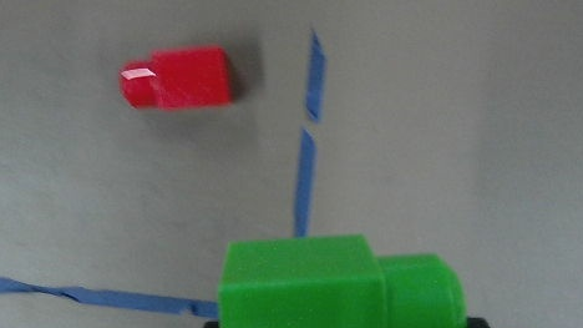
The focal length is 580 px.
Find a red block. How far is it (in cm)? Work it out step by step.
Pixel: (182, 77)
Edges: (120, 83), (228, 74)
Span in the image = √((228 − 120)² + (83 − 74)²) = 108 px
Actual span ≈ 5.8 cm
Depth = focal length × actual span / span in the image = 580 × 5.8 / 108 = 31.1 cm
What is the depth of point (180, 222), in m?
0.344
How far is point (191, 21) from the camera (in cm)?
33.6
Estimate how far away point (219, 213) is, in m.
0.345
